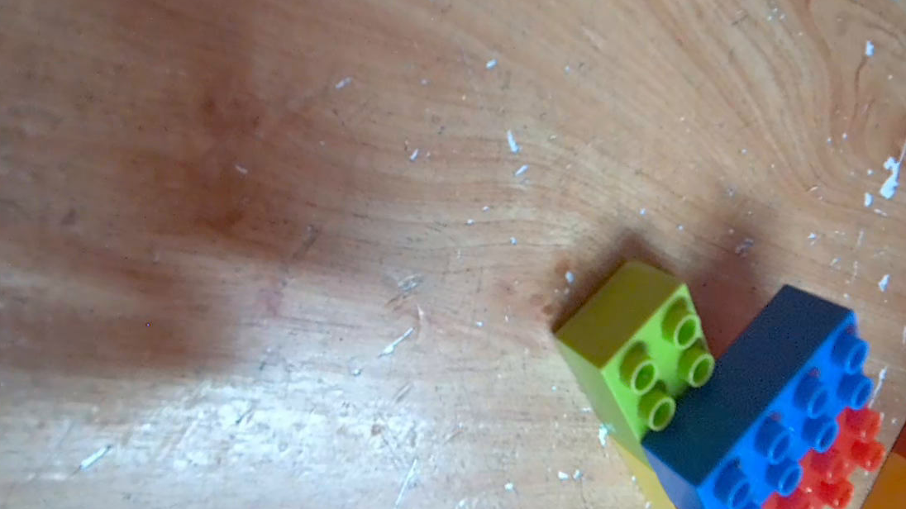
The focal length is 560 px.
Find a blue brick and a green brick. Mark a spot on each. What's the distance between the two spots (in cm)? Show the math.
Blue brick: at (750, 423), depth ~ 14.4 cm
Green brick: at (634, 347), depth ~ 14.2 cm
Gap across the image ~ 3.6 cm
Depth gap = 14.4 - 14.2 = 0.2 cm
Total distance = sqrt(gap across the image**2 + depth gap**2) = sqrt(3.6**2 + 0.2**2) = 3.6 cm
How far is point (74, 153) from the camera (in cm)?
9.5
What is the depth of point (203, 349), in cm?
11.5
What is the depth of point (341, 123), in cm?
11.4
